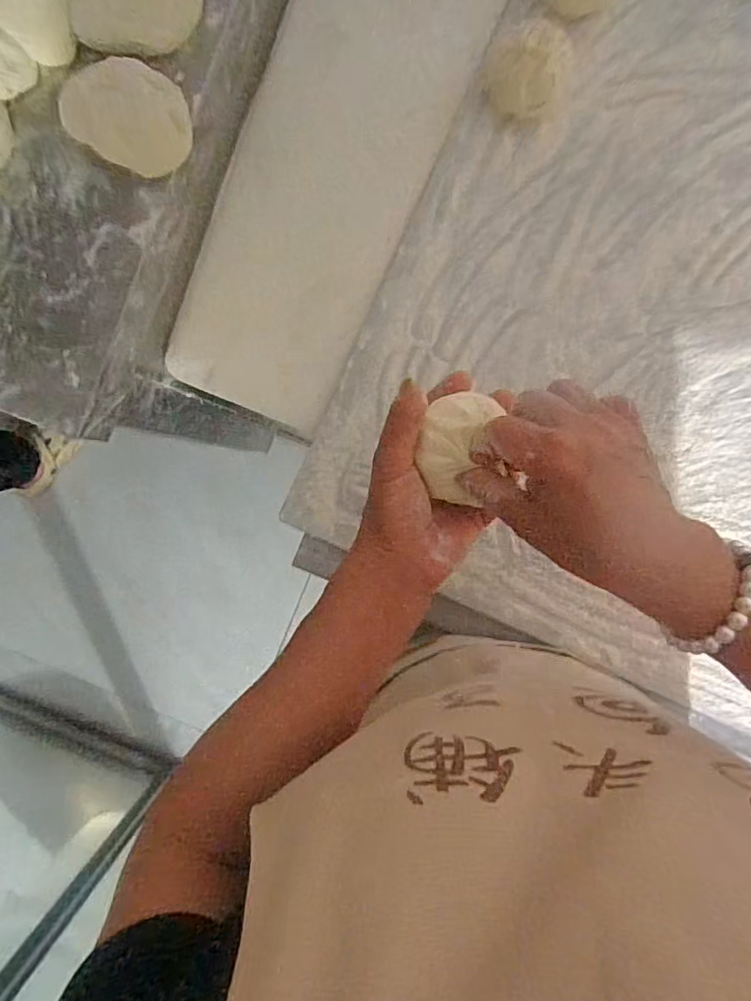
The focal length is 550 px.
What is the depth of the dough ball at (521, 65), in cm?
44.3
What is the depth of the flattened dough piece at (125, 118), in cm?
37.7
